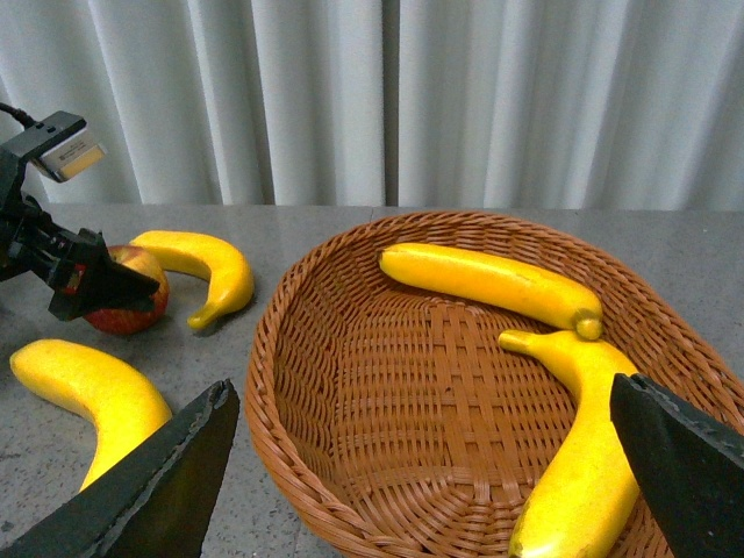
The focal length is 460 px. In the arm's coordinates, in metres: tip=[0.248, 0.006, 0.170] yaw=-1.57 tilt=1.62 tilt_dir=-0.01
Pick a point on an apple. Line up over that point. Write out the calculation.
Apple: at (109, 320)
Spot straight below the gripper: below the picture
Error right in the picture: about -0.222 m
Error up in the picture: about 0.234 m
Picture right, in the arm's axes = (cos(yaw), sin(yaw)) = (cos(-1.57), sin(-1.57)) = (0.001, -1.000)
Picture up, in the arm's axes = (-sin(yaw), cos(yaw)) = (1.000, 0.001)
Move = error right * picture right + error up * picture up = -0.222 * (0.001, -1.000) + 0.234 * (1.000, 0.001) = (0.234, 0.222) m
New position = tip + move = (0.248, 0.006) + (0.234, 0.222) = (0.482, 0.228) m
Distance to move = sqrt(0.234^2 + 0.222^2) = 0.323 m
Lined up before the move (within 0.02 m)? 0.323 >= 0.02, so no
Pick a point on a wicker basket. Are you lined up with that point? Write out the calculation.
Wicker basket: at (407, 436)
Spot straight below the gripper: below the picture
Error right in the picture: about 0.009 m
Error up in the picture: about 0.126 m
Picture right, in the arm's axes = (cos(yaw), sin(yaw)) = (cos(-1.57), sin(-1.57)) = (0.001, -1.000)
Picture up, in the arm's axes = (-sin(yaw), cos(yaw)) = (1.000, 0.001)
Move = error right * picture right + error up * picture up = 0.009 * (0.001, -1.000) + 0.126 * (1.000, 0.001) = (0.126, -0.009) m
New position = tip + move = (0.248, 0.006) + (0.126, -0.009) = (0.374, -0.003) m
Distance to move = sqrt(0.126^2 + (-0.009)^2) = 0.126 m
Lined up (within 0.02 m)? 0.126 >= 0.02, so no
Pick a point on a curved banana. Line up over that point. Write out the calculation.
Curved banana: at (533, 291)
Spot straight below the gripper: below the picture
Error right in the picture: about 0.111 m
Error up in the picture: about 0.229 m
Picture right, in the arm's axes = (cos(yaw), sin(yaw)) = (cos(-1.57), sin(-1.57)) = (0.001, -1.000)
Picture up, in the arm's axes = (-sin(yaw), cos(yaw)) = (1.000, 0.001)
Move = error right * picture right + error up * picture up = 0.111 * (0.001, -1.000) + 0.229 * (1.000, 0.001) = (0.229, -0.111) m
New position = tip + move = (0.248, 0.006) + (0.229, -0.111) = (0.477, -0.105) m
Distance to move = sqrt(0.229^2 + (-0.111)^2) = 0.254 m
Lined up before the move (within 0.02 m)? 0.254 >= 0.02, so no
